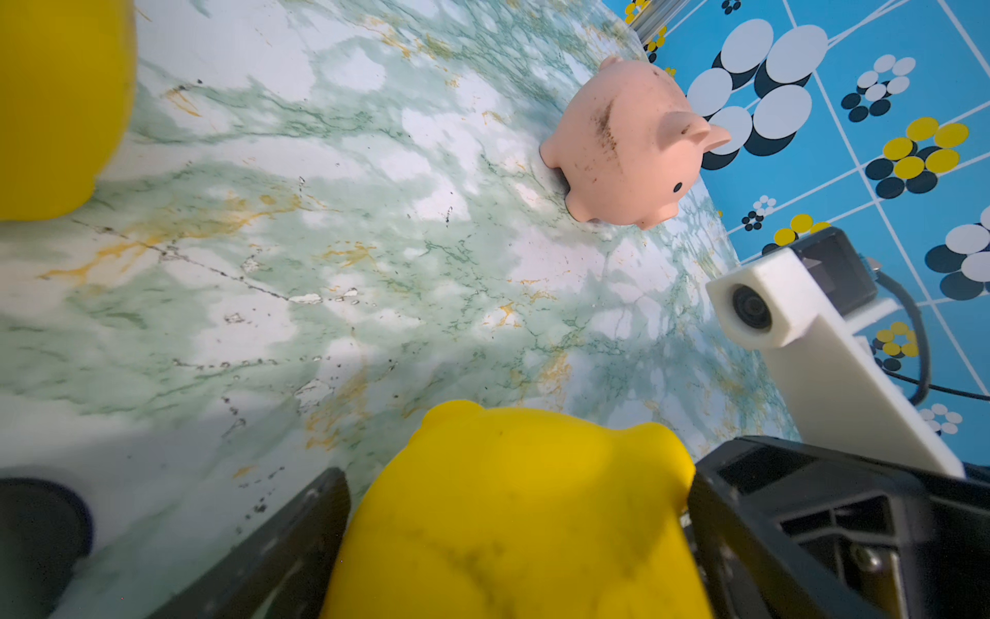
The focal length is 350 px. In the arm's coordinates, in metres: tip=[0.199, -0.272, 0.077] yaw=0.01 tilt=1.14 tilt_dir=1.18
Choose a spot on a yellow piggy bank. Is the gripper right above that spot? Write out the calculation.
Yellow piggy bank: at (520, 517)
Spot straight below the gripper: (511, 488)
Offset right in the image ~ -0.012 m, ignoring height (the point only appears right of the landing spot because of the viewpoint)
Offset up in the image ~ -0.006 m
Image right, in the arm's axes = (cos(yaw), sin(yaw)) = (cos(0.01), sin(0.01)) = (1.000, 0.010)
Image up, in the arm's axes = (-sin(yaw), cos(yaw)) = (-0.010, 1.000)
Move = offset right * image right + offset up * image up = -0.012 * (1.000, 0.010) + (-0.006) * (-0.010, 1.000) = (-0.012, -0.006) m
Goal = tip + move = (0.199, -0.272) + (-0.012, -0.006) = (0.187, -0.278) m
Length of the move = sqrt((-0.012)**2 + (-0.006)**2) = 0.013 m
Lined up (within 0.02 m)? 0.013 < 0.02, so yes
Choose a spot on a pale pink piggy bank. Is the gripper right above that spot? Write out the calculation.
Pale pink piggy bank: at (630, 140)
Spot straight below the gripper: (511, 488)
Offset right in the image ~ 0.095 m
Offset up in the image ~ 0.197 m
Image right, in the arm's axes = (cos(yaw), sin(yaw)) = (cos(0.01), sin(0.01)) = (1.000, 0.010)
Image up, in the arm's axes = (-sin(yaw), cos(yaw)) = (-0.010, 1.000)
Move = offset right * image right + offset up * image up = 0.095 * (1.000, 0.010) + 0.197 * (-0.010, 1.000) = (0.093, 0.198) m
Goal = tip + move = (0.199, -0.272) + (0.093, 0.198) = (0.292, -0.074) m
Length of the move = sqrt(0.093**2 + 0.198**2) = 0.219 m
Lined up (within 0.02 m)? 0.219 >= 0.02, so no
